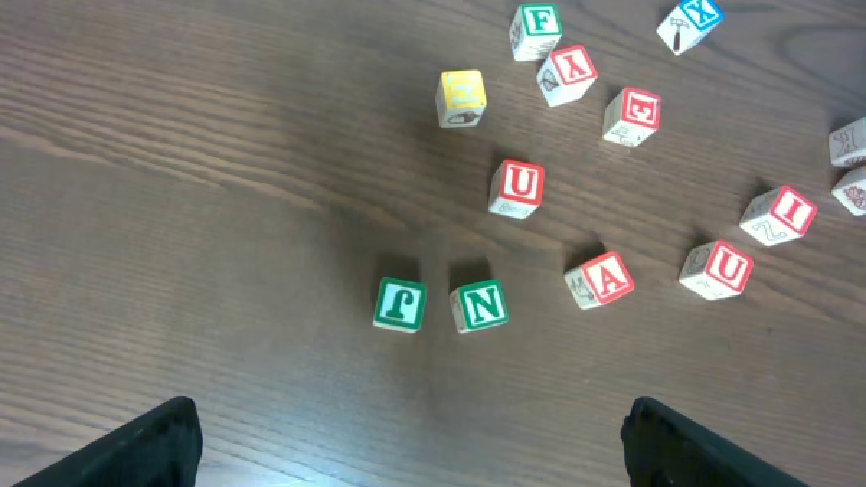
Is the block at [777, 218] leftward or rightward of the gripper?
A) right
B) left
A)
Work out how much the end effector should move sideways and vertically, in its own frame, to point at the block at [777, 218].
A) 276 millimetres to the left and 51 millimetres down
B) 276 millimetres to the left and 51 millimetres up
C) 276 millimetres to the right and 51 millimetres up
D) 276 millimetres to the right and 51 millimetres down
D)
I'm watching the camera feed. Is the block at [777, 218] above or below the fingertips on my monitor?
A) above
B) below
A)
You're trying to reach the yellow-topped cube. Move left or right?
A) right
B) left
A)
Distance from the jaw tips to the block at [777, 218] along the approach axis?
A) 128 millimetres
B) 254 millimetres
B)
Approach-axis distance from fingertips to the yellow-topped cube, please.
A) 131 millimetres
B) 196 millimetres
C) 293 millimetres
C)
